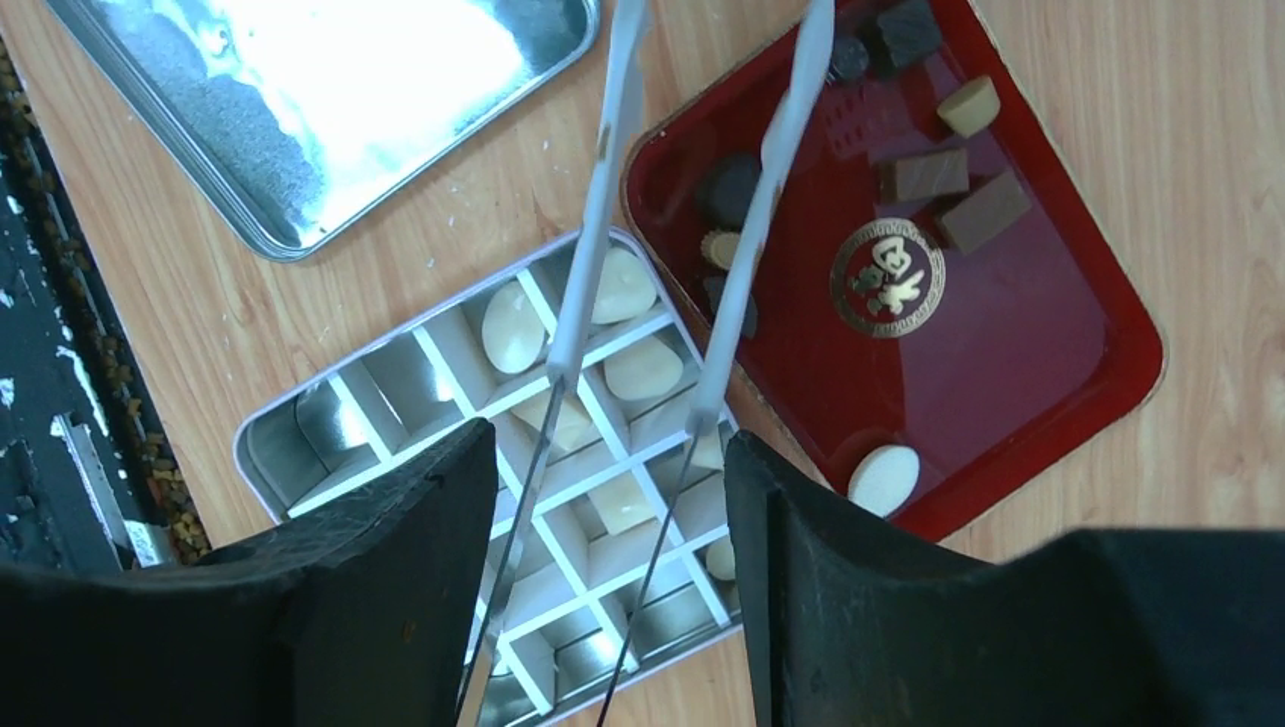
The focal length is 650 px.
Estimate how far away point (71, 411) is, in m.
0.31
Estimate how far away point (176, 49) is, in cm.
27.2
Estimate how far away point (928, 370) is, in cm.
31.7
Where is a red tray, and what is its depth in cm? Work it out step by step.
Position in the image: (1028, 362)
Opposite edges: (761, 392), (1070, 179)
Size in the image = sqrt((1070 - 761)^2 + (392 - 179)^2) = 375 px
Actual size ≈ 16.7 cm
Distance = focal length * actual size / size in the image = 650 * 16.7 / 375 = 28.9 cm
